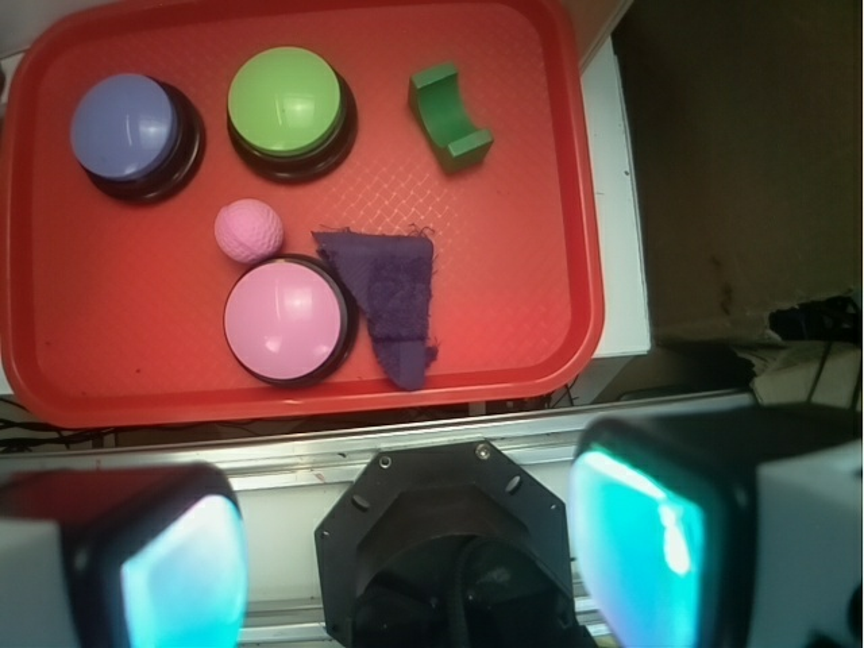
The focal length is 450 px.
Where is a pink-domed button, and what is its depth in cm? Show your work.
Position in the image: (285, 319)
Edges: (237, 282), (329, 358)
Size in pixels = sqrt((329 - 237)**2 + (358 - 282)**2) = 119 px
Physical size ~ 7.1 cm
Distance = focal length * physical size / size in pixels = 450 * 7.1 / 119 = 26.8 cm
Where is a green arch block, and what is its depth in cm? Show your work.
Position in the image: (448, 116)
Edges: (424, 70), (473, 164)
Size in pixels = sqrt((473 - 424)**2 + (164 - 70)**2) = 106 px
Physical size ~ 6.9 cm
Distance = focal length * physical size / size in pixels = 450 * 6.9 / 106 = 29.3 cm
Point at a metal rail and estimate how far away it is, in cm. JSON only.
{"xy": [339, 446], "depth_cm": 28.6}
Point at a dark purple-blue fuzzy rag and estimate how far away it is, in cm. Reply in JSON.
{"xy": [386, 303], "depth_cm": 28.7}
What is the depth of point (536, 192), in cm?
30.9
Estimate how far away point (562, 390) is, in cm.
30.3
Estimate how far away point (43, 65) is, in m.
0.301
